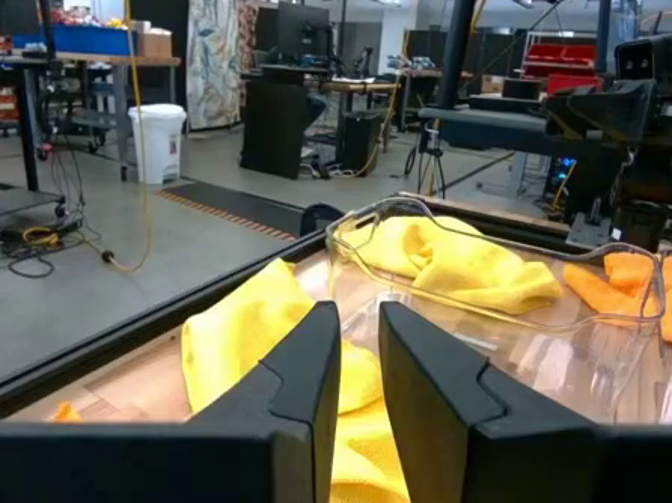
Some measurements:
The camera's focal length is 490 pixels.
Robot: what's my move to the bright yellow towel at pixel <229, 336> in my own frame, on all axes?
7.9 cm to the left, 14.9 cm down and 23.6 cm forward in the gripper frame.

